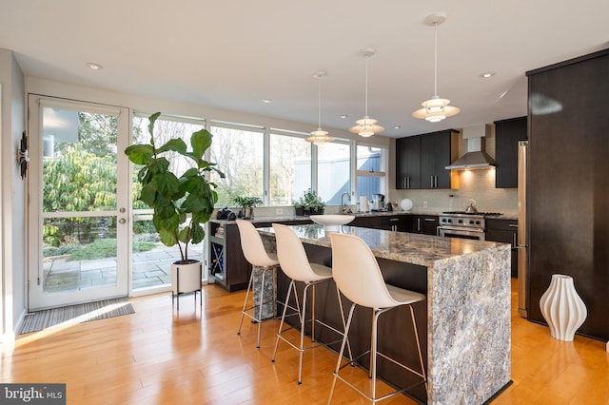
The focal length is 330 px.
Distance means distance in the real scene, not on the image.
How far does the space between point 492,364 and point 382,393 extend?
71 cm

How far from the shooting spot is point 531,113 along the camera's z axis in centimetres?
320

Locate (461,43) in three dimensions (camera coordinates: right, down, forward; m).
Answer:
(1.26, -1.28, 2.62)

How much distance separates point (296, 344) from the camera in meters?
2.77

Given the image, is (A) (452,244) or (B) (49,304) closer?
(A) (452,244)

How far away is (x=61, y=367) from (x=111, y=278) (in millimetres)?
1696

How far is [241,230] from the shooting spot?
290 cm

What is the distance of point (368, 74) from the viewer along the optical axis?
3307mm

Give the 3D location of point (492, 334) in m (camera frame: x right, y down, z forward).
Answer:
(1.17, 0.82, 2.03)

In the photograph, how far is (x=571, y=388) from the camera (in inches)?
83.8

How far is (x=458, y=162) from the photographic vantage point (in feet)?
19.4

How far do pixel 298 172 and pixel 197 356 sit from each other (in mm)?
3683

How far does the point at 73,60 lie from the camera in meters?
2.99

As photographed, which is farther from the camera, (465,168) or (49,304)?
(465,168)

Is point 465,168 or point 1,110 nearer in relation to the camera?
point 1,110

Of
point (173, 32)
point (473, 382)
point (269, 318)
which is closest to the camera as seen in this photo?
point (473, 382)

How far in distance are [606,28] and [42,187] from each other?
5304 mm

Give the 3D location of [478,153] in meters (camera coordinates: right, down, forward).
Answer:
(3.03, -0.85, 5.68)

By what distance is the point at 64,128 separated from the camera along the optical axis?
12.0 feet

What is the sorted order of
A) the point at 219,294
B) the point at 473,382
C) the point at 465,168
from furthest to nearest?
the point at 465,168 → the point at 219,294 → the point at 473,382

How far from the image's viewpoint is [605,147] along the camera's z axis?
9.09ft

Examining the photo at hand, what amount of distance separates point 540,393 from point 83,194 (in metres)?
4.58

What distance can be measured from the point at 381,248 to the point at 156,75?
290cm
